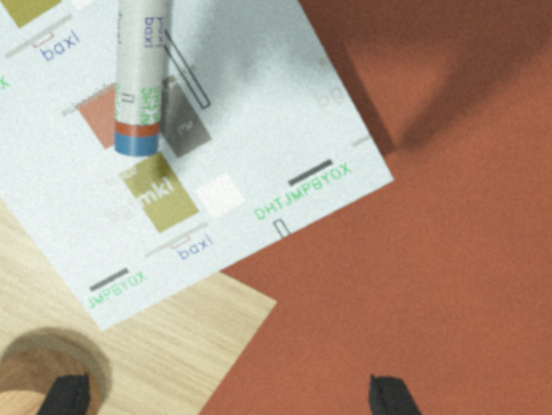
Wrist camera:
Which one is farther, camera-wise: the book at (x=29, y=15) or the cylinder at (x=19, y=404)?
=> Farther: the cylinder
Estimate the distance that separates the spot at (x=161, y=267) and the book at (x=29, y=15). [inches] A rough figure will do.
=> My estimate is 4 inches.
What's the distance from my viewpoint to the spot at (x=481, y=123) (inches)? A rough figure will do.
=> 9 inches from the camera.
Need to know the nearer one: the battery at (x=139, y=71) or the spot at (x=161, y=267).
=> Looks like the battery at (x=139, y=71).
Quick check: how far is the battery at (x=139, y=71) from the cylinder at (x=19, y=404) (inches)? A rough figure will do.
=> 5 inches or so.
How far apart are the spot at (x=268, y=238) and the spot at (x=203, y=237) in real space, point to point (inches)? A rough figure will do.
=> Close to 1 inch.
